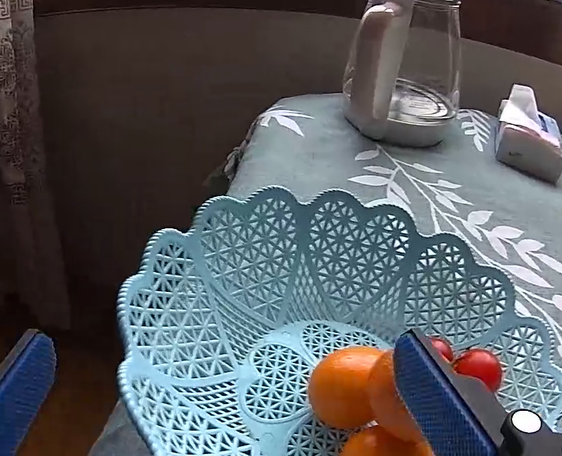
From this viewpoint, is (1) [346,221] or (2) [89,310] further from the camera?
(2) [89,310]

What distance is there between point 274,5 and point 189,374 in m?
0.664

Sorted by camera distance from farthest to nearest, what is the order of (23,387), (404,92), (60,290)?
(60,290)
(404,92)
(23,387)

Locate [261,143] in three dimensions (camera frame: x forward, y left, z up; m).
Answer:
(0.437, 0.019, 0.089)

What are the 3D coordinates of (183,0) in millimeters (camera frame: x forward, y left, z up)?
(677, 166, 418)

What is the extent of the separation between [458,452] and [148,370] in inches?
4.59

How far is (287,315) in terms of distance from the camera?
0.793 ft

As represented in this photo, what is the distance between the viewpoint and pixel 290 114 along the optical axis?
20.27 inches

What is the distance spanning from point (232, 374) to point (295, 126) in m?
0.331

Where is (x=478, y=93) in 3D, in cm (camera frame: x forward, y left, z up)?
(68.5, -36.9, 23.9)

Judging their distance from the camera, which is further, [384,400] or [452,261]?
[452,261]

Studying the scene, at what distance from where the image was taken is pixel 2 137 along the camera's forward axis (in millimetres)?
709

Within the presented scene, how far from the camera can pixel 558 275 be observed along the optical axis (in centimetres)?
30.8

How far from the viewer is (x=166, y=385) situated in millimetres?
158

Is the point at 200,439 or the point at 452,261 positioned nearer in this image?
the point at 200,439

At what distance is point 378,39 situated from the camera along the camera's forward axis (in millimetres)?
384

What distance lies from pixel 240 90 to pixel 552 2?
24.74 inches

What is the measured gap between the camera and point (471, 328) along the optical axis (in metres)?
0.230

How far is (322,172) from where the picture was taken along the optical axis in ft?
1.272

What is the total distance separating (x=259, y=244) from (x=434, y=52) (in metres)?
0.366

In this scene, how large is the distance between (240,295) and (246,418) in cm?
7.1

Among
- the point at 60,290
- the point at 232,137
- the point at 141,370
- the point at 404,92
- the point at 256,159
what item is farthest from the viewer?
the point at 60,290

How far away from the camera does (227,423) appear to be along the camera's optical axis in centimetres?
17.4
